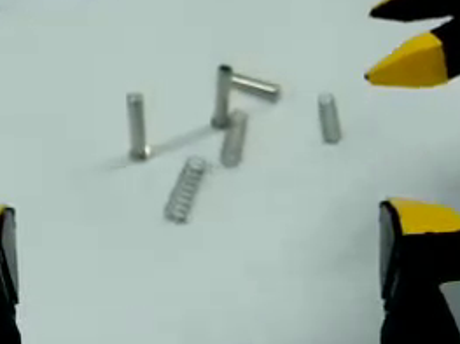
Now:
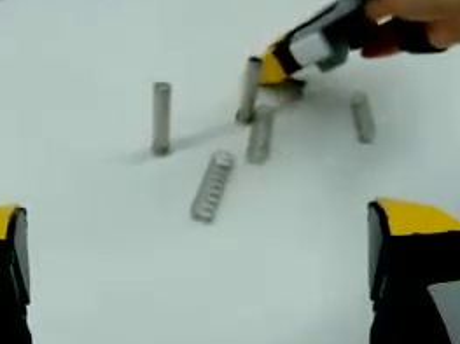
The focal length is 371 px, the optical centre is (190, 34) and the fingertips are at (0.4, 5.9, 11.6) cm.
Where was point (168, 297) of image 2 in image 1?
[146, 293]
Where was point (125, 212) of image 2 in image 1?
[105, 215]
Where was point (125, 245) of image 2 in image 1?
[106, 245]
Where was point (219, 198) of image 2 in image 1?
[191, 200]
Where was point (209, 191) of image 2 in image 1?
[181, 193]
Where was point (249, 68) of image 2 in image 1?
[219, 76]
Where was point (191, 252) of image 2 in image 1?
[168, 253]
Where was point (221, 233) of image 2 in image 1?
[196, 233]
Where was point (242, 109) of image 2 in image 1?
[216, 115]
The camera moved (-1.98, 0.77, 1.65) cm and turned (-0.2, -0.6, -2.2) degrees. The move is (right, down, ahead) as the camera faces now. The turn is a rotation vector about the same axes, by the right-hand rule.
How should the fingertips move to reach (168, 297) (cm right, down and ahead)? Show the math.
Same point in image 1: (146, 293)
Lens distortion: too large to triangulate
Depth ≈ 16.4 cm
Right of the camera ≈ -1.2 cm
Down from the camera ≈ 14.3 cm
Offset = (right, down, depth) - fingertips = (-1.2, 14.3, 16.4) - (0.4, 5.9, 11.6) = (-1.6, 8.4, 4.8) cm
Would closing now pinch that exact spot? no
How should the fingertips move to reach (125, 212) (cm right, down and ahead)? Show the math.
Same point in image 1: (105, 215)
Lens distortion: too large to triangulate
Depth ≈ 21.4 cm
Right of the camera ≈ -4.2 cm
Down from the camera ≈ 11.3 cm
Offset = (right, down, depth) - fingertips = (-4.2, 11.3, 21.4) - (0.4, 5.9, 11.6) = (-4.6, 5.4, 9.8) cm
Would closing now pinch that exact spot? no
